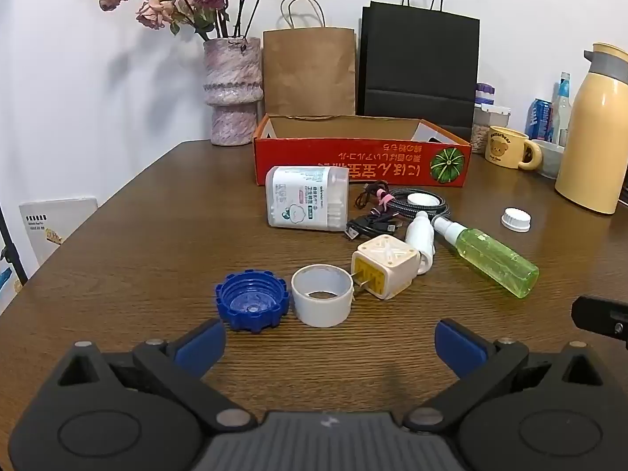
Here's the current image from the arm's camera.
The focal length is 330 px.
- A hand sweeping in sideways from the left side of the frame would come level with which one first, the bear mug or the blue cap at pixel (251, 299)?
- the blue cap
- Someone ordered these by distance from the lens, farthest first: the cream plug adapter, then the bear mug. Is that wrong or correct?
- wrong
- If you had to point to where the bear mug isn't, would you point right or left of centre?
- left
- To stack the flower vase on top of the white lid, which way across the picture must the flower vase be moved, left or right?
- right
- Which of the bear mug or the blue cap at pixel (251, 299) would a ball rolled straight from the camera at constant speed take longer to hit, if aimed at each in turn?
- the bear mug
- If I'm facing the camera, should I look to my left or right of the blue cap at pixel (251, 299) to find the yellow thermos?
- left
